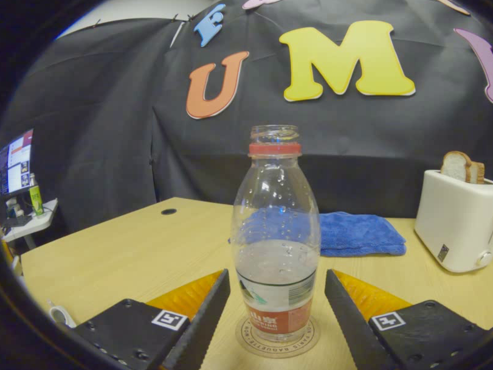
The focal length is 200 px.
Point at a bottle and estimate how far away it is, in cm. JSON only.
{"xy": [274, 233], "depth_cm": 11.6}
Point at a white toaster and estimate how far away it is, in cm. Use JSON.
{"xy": [447, 204], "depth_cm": 25.5}
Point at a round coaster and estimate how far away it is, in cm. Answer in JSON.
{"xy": [274, 350], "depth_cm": 15.1}
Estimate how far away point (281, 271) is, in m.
0.121
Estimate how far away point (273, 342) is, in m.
0.160
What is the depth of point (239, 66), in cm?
57.2
